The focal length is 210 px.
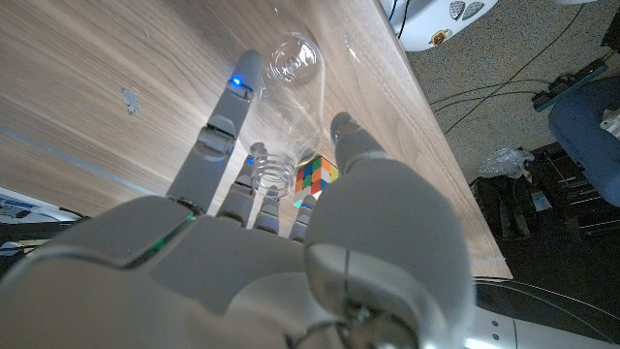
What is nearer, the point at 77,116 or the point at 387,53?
the point at 387,53

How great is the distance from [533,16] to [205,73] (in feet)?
3.95

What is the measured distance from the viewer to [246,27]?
0.19 meters

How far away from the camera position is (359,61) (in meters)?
0.21

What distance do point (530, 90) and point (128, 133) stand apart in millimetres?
1532

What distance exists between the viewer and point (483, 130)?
1207mm

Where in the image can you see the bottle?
[288, 82]

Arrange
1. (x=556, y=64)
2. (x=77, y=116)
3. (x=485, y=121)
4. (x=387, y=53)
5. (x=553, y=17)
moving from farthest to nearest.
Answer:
(x=485, y=121)
(x=556, y=64)
(x=553, y=17)
(x=77, y=116)
(x=387, y=53)

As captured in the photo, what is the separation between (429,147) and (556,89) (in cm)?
125.6

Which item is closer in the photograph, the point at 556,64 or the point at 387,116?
the point at 387,116

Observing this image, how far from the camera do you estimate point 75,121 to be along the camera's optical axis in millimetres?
301

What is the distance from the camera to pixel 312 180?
0.29 metres

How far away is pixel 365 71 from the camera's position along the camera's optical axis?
215 millimetres

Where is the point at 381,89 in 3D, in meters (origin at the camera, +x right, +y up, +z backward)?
(0.081, 0.089, -0.229)

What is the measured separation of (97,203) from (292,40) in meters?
0.58

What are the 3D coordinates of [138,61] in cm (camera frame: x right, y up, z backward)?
(-17.5, 11.4, -22.4)

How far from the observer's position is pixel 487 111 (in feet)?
3.65

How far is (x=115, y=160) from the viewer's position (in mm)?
363
